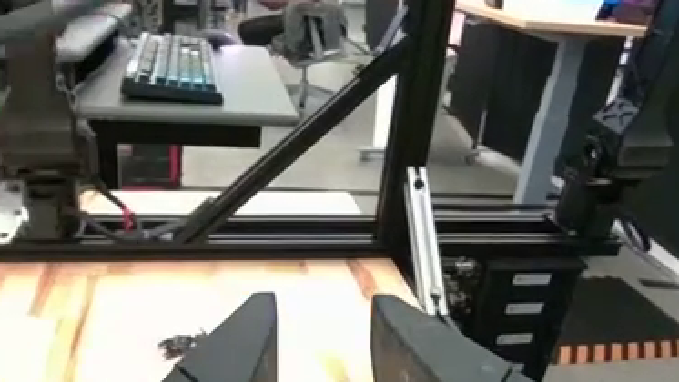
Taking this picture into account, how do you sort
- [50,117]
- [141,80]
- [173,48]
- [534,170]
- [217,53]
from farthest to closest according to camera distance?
[534,170], [217,53], [173,48], [141,80], [50,117]

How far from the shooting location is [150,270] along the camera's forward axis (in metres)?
0.57

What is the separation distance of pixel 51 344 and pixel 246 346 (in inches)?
17.29

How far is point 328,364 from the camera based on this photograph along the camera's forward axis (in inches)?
18.55

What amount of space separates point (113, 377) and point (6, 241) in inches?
8.50

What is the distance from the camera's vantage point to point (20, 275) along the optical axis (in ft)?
1.74

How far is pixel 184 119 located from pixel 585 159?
1.751ft

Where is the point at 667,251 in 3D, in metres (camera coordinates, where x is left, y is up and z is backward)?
(-1.356, -0.258, -2.606)

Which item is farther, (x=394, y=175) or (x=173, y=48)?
(x=173, y=48)

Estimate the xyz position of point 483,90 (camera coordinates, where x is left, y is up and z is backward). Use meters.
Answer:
(-0.847, 0.602, -3.680)

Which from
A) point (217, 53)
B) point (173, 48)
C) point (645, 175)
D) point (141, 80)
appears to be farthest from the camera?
point (217, 53)

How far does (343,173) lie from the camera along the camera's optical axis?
10.068 feet

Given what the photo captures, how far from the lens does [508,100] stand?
350.9 centimetres

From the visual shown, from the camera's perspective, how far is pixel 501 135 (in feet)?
11.81

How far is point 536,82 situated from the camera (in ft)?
10.70

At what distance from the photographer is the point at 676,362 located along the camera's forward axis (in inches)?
76.44

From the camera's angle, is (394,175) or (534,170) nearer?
(394,175)

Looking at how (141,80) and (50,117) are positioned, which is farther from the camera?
(141,80)

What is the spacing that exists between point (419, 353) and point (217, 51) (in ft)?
4.14

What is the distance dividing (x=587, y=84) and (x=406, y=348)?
2.42m

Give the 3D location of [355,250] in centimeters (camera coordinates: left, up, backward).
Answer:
(-1.6, -6.4, -64.2)

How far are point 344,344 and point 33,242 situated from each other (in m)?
0.32

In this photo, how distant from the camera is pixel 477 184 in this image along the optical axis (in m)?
3.28
